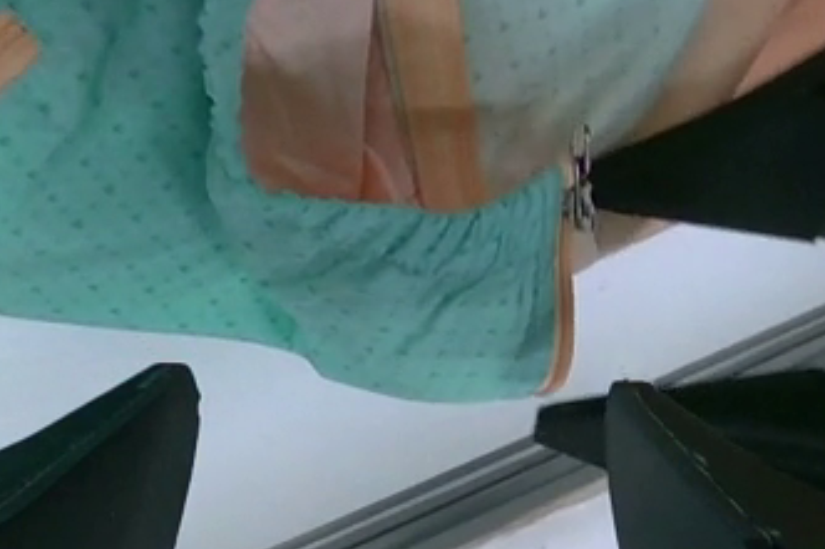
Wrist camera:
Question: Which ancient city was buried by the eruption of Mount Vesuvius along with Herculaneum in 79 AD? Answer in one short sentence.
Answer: Pompeii was buried by the eruption.

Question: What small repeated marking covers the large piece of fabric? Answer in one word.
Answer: Dots

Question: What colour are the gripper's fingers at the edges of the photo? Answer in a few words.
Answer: Black or very dark grey

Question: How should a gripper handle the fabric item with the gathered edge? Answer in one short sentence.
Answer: Pinch it gently and lift slowly so the fabric doesn't snag or tear.

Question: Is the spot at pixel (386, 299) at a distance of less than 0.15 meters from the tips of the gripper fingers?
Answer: yep

